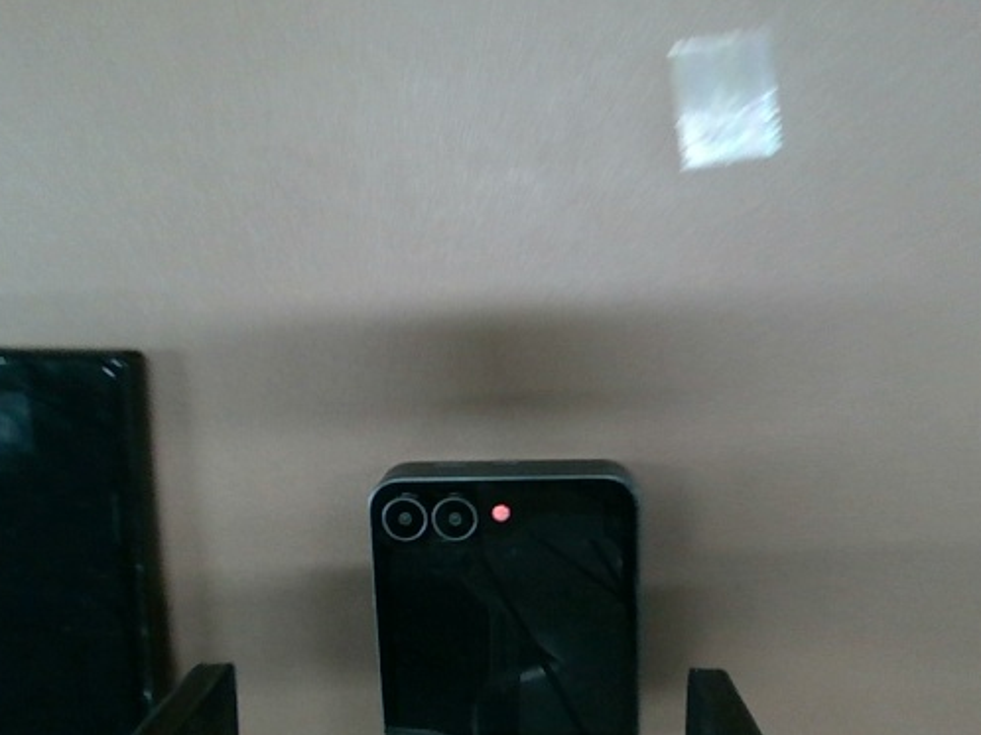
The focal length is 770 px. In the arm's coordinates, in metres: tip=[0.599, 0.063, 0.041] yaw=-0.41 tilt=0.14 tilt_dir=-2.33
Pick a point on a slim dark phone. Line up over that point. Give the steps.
Slim dark phone: pixel (18, 452)
Going straight down, the gripper lands at: (477, 615)
Gap right in the picture ≈ -0.125 m
Gap up in the picture ≈ 0.039 m
Picture right, in the arm's axes = (cos(yaw), sin(yaw)) = (cos(-0.41), sin(-0.41)) = (0.917, -0.399)
Picture up, in the arm's axes = (-sin(yaw), cos(yaw)) = (0.399, 0.917)
Move = gap right × picture right + gap up × picture up = -0.125 × (0.917, -0.399) + 0.039 × (0.399, 0.917) = (-0.099, 0.086) m
New position = tip + move = (0.599, 0.063) + (-0.099, 0.086) = (0.500, 0.149) m
Length of the move = √((-0.099)² + 0.086²) = 0.131 m
Lined up before moving (within 0.02 m)? 0.131 ≥ 0.02, so no
